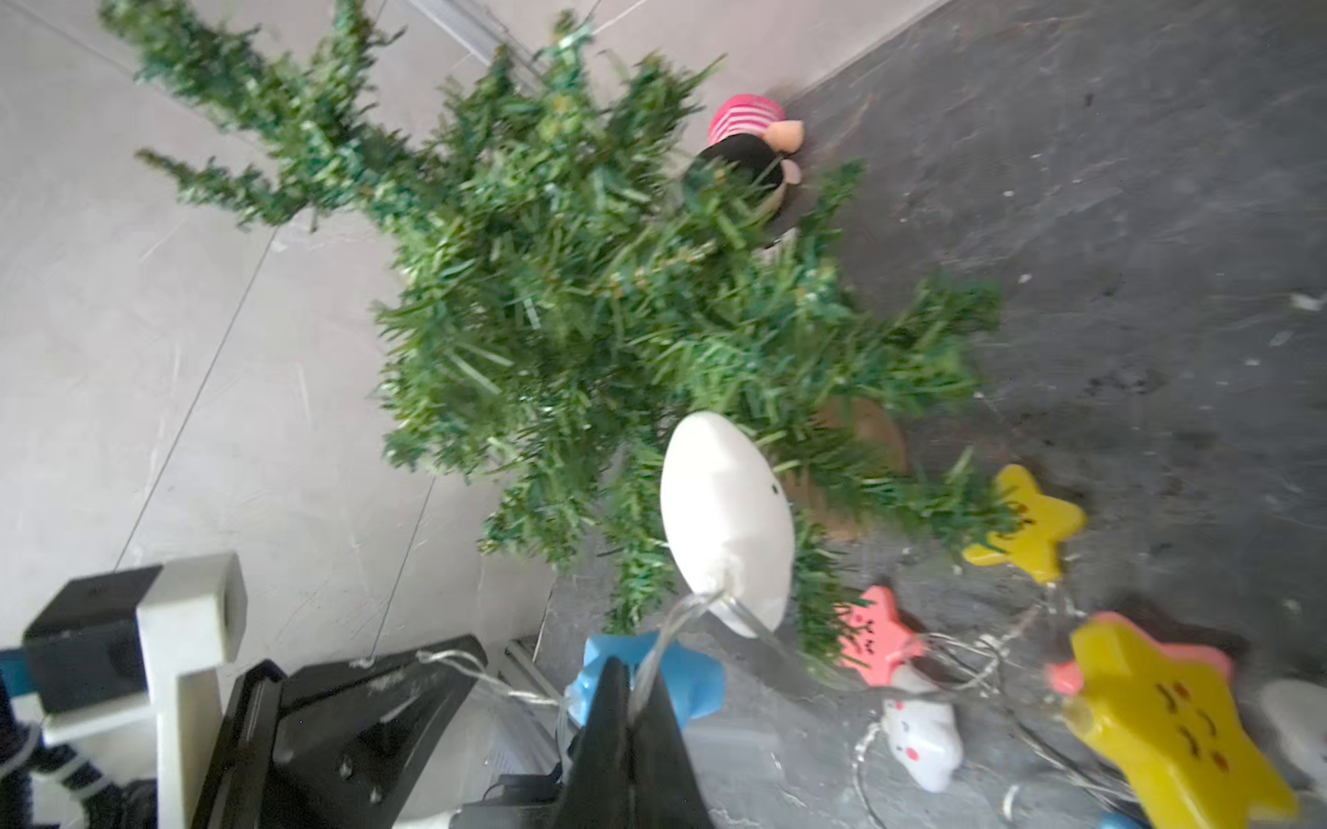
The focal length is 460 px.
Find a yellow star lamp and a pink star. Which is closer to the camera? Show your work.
Yellow star lamp: pixel (1052, 519), depth ≈ 24.5 cm
Pink star: pixel (882, 646), depth ≈ 29.3 cm
Comparison: 24.5 < 29.3
Closer to the camera: yellow star lamp
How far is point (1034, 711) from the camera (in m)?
0.24
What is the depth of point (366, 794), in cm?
19.7
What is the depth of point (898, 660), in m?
0.29
